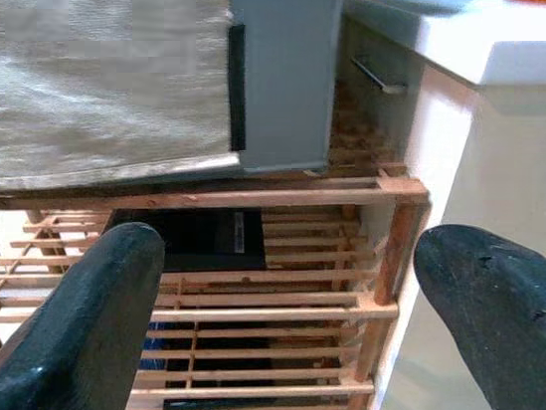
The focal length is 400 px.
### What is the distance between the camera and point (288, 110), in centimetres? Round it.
39 centimetres

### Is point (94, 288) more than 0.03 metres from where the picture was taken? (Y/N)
Y

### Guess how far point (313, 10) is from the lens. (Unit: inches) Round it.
14 inches

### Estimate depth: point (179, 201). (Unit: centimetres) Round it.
42 centimetres

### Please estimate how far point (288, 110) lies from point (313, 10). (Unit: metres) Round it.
0.09 metres

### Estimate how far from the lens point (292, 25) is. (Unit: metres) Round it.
0.35 metres

